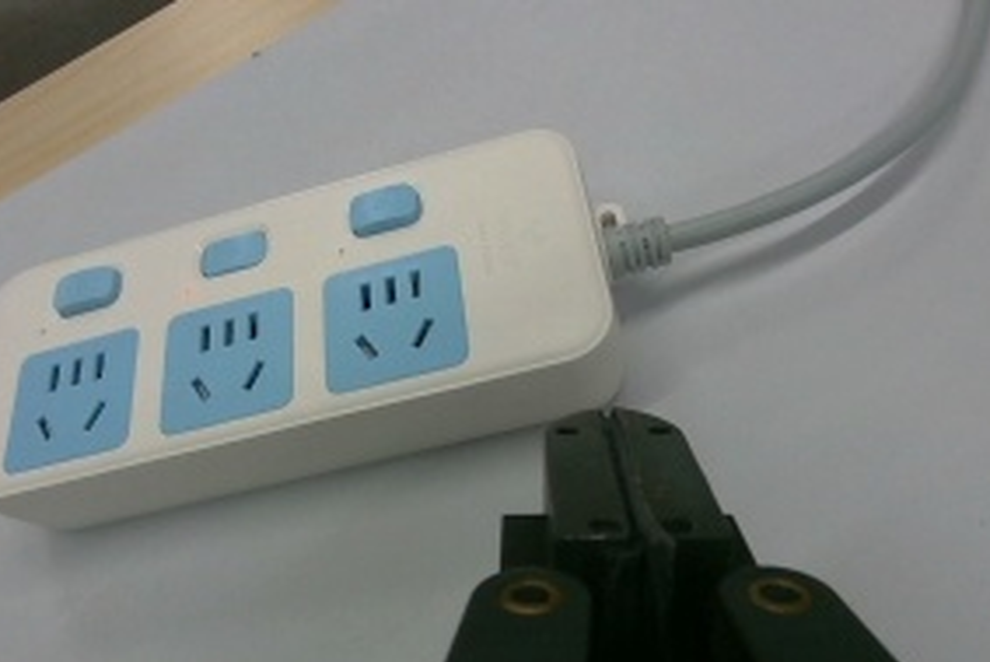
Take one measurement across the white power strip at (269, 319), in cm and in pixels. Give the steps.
Real size ≈ 7.4 cm
Edge pixels: (242, 211), (309, 476)
Size in pixels = √((309 − 242)² + (476 − 211)²) = 273 px
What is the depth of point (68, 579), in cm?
20.0
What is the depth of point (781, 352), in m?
0.189
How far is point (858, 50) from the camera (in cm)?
22.5
